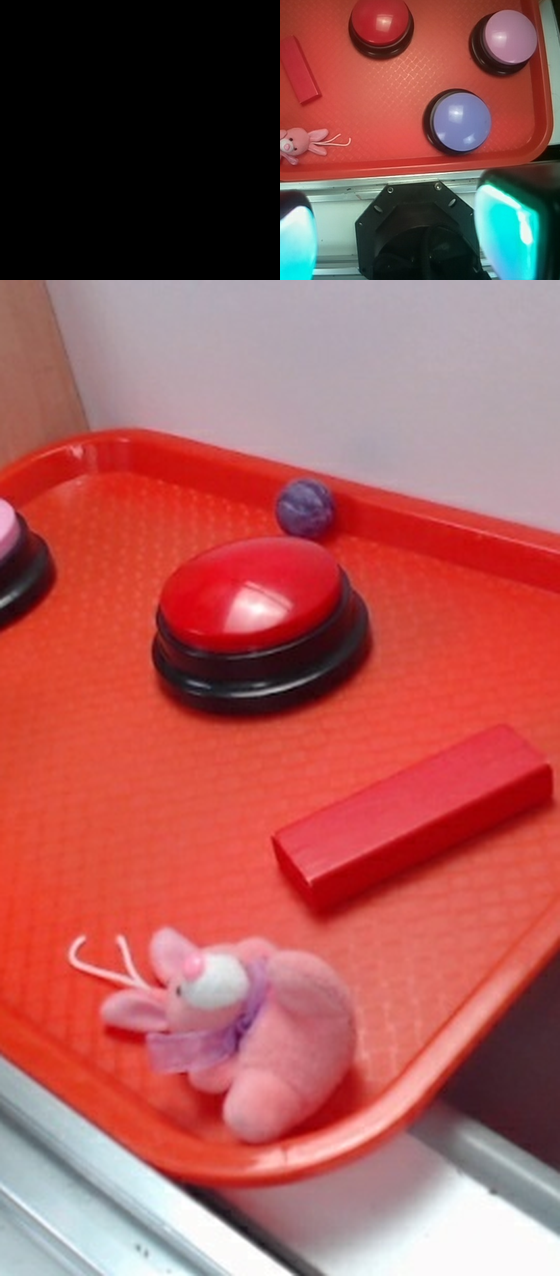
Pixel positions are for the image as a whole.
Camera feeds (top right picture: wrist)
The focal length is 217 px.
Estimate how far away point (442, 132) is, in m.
0.256
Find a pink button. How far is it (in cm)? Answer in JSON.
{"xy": [506, 40], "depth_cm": 26.6}
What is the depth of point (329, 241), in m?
0.280
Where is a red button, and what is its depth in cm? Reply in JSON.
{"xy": [382, 22], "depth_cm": 26.2}
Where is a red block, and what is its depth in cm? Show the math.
Location: (297, 70)
Endpoints: (286, 74), (307, 65)
Size in the image = sqrt((307 - 286)**2 + (74 - 65)**2) = 23 px
Physical size ~ 3.0 cm
Depth = focal length * physical size / size in the image = 217 * 3.0 / 23 = 28.3 cm
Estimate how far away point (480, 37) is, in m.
0.275
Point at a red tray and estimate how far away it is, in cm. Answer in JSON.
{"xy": [396, 162], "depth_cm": 28.2}
